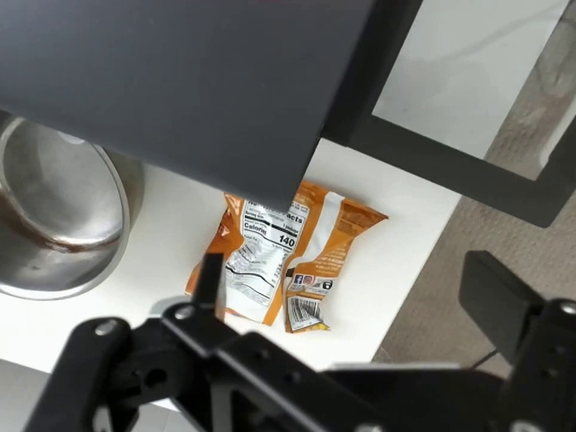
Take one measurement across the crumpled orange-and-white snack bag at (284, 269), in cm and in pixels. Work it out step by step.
True size ≈ 12.7 cm
Edge pixels: (266, 324), (313, 183)
Size in the image = √((313 − 266)² + (324 − 183)²) = 149 px
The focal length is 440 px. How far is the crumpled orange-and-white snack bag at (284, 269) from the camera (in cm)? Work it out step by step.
Distance from the camera = focal length × true size ÷ size in the image = 440 × 12.7 ÷ 149 = 37.5 cm
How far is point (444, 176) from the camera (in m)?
0.314
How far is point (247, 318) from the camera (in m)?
0.385
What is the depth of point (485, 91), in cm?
29.6
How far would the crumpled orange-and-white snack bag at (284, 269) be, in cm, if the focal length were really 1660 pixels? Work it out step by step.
Distance from the camera = focal length × true size ÷ size in the image = 1660 × 12.7 ÷ 149 = 141.5 cm
